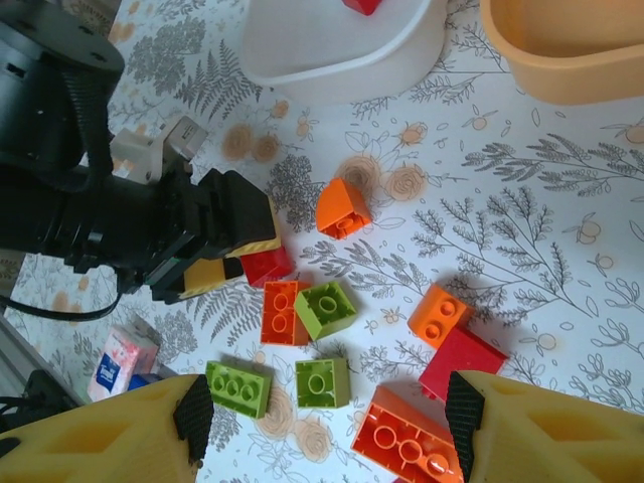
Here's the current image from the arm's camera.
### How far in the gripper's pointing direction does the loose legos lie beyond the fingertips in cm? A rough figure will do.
16 cm

